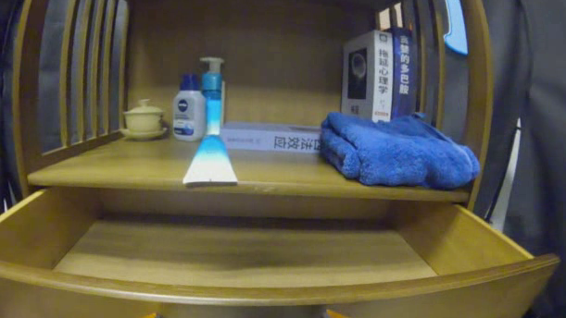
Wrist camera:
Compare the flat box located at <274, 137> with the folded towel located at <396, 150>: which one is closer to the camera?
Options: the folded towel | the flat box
the folded towel
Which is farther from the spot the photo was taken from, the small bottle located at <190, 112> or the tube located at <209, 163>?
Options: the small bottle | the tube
the small bottle
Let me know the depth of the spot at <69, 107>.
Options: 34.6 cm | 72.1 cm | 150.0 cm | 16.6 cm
34.6 cm
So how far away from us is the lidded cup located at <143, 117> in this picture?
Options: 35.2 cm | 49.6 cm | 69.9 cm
49.6 cm
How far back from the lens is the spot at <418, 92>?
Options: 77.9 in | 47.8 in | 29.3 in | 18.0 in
18.0 in
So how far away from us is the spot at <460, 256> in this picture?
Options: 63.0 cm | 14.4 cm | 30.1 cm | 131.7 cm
30.1 cm
